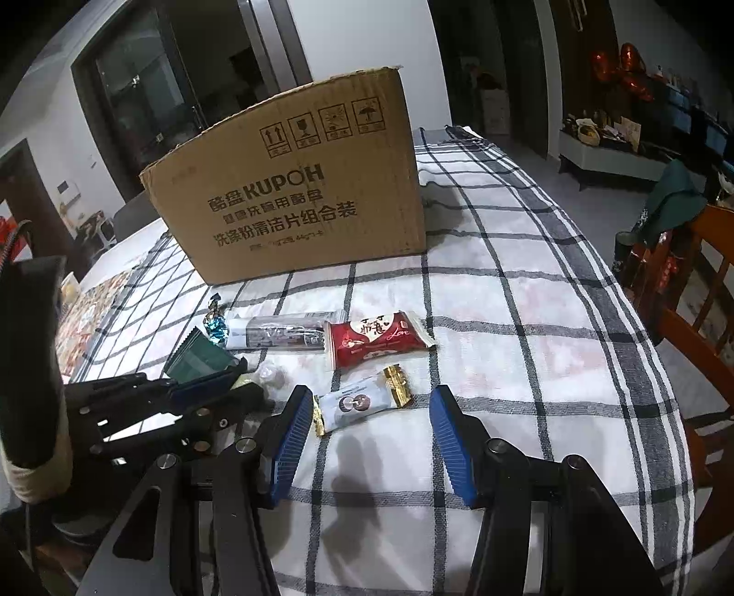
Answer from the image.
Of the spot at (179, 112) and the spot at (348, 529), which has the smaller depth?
The spot at (348, 529)
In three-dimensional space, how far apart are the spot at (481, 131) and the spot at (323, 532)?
12.0 feet
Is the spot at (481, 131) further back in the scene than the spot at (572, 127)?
Yes
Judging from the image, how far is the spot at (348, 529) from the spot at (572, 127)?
8.1 feet
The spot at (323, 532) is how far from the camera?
0.4 feet
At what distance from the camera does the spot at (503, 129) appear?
8.3 feet
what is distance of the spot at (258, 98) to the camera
8.7 feet
